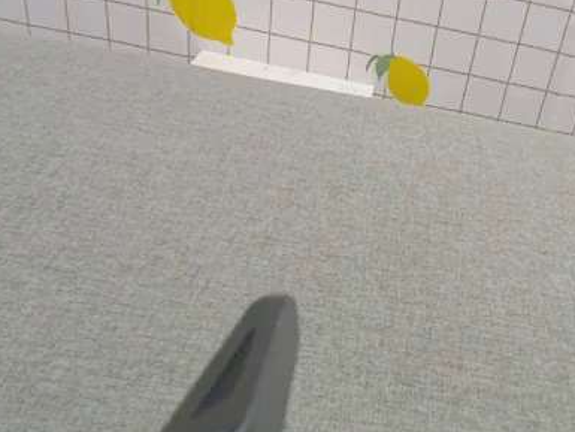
(1) am i right that point (336, 236) is further from camera than point (484, 363)
Answer yes or no.
Solution: Yes
(2) am i right that point (277, 123) is further from camera than point (396, 15)
Answer yes or no.
Solution: No
(3) am i right that point (175, 307) is further from camera than point (402, 135)
Answer yes or no.
Solution: No
(4) Find the real distance, not the image one, between point (336, 236) and point (396, 15). (Unit: cm) No need to be exact.
Solution: Roughly 64 cm
(5) distance camera point (6, 277)
(Unit: cm) No need to be exact.
Solution: Roughly 24 cm
(6) Distance of point (277, 123) relative to point (402, 135) in cm? No need to be exact.
Solution: Roughly 6 cm
